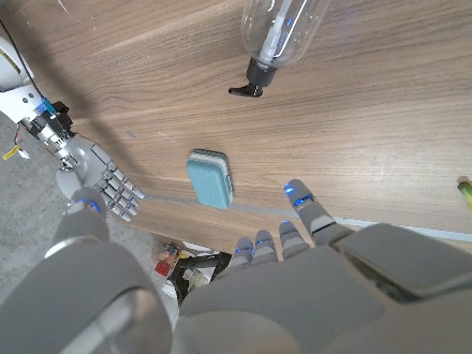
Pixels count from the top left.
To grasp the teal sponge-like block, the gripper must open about 7.5 centimeters.
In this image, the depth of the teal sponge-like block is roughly 43.8 centimeters.
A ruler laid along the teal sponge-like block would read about 11.9 centimeters.
